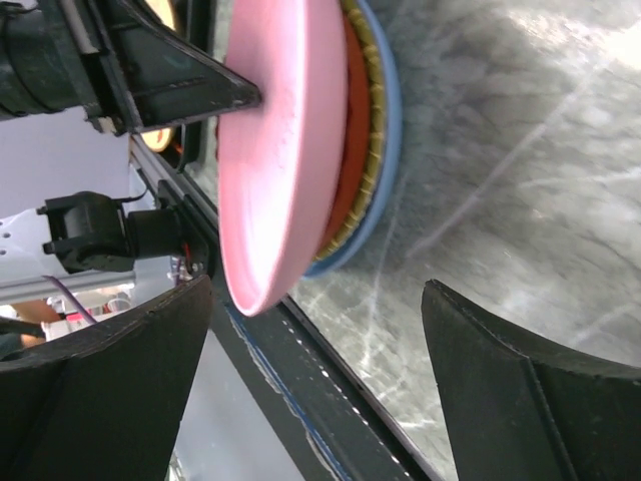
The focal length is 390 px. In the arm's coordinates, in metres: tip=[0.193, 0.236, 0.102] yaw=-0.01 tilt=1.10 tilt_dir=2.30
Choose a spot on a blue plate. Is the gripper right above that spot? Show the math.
Blue plate: pixel (364, 230)
Going straight down, the gripper lands at: (460, 257)
Offset right in the image ≈ -0.043 m
Offset up in the image ≈ 0.012 m
Image right, in the arm's axes = (cos(yaw), sin(yaw)) = (cos(-0.01), sin(-0.01)) = (1.000, -0.010)
Image up, in the arm's axes = (-sin(yaw), cos(yaw)) = (0.010, 1.000)
Move = offset right * image right + offset up * image up = -0.043 * (1.000, -0.010) + 0.012 * (0.010, 1.000) = (-0.043, 0.012) m
Target = tip + move = (0.193, 0.236) + (-0.043, 0.012) = (0.150, 0.248) m
Distance to move = sqrt((-0.043)^2 + 0.012^2) = 0.045 m
Lined up (within 0.02 m)? 0.045 >= 0.02, so no
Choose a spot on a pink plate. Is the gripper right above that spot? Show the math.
Pink plate: pixel (281, 147)
Going straight down, the gripper lands at: (460, 257)
Offset right in the image ≈ -0.110 m
Offset up in the image ≈ 0.060 m
Image right, in the arm's axes = (cos(yaw), sin(yaw)) = (cos(-0.01), sin(-0.01)) = (1.000, -0.010)
Image up, in the arm's axes = (-sin(yaw), cos(yaw)) = (0.010, 1.000)
Move = offset right * image right + offset up * image up = -0.110 * (1.000, -0.010) + 0.060 * (0.010, 1.000) = (-0.109, 0.061) m
Target = tip + move = (0.193, 0.236) + (-0.109, 0.061) = (0.084, 0.297) m
Distance to move = sqrt((-0.109)^2 + 0.061^2) = 0.125 m
Lined up (within 0.02 m)? 0.125 >= 0.02, so no
